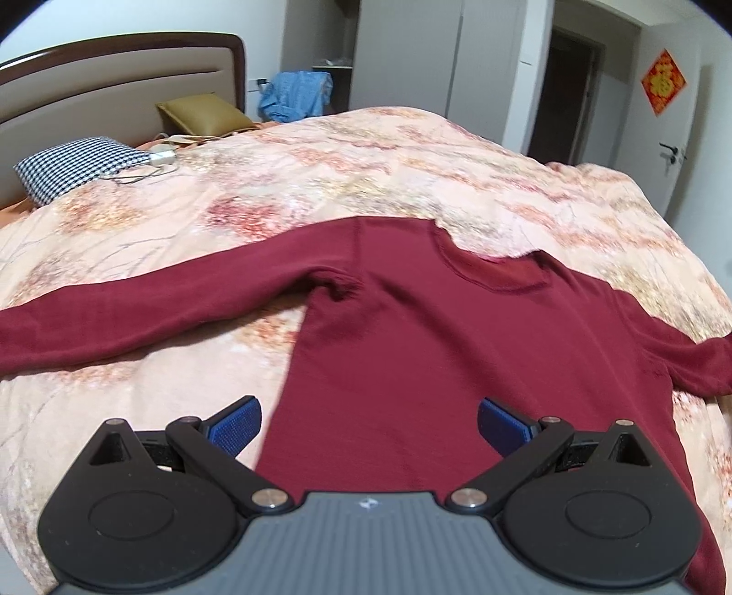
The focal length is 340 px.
the olive cushion seen at x=201, y=114 vs the spot at x=514, y=359 closest	The spot at x=514, y=359
the dark red sweater seen at x=457, y=366 compared to the peach floral quilt seen at x=137, y=219, nearer	The dark red sweater
distance camera to the bed seen at x=366, y=182	62 cm
the dark red sweater seen at x=457, y=366 to the peach floral quilt seen at x=137, y=219 dist	49 cm
the spot at x=519, y=294 distance from lens	36 cm
the spot at x=601, y=369 depth (from camera)	28 cm
camera range to the spot at x=622, y=392	25 cm
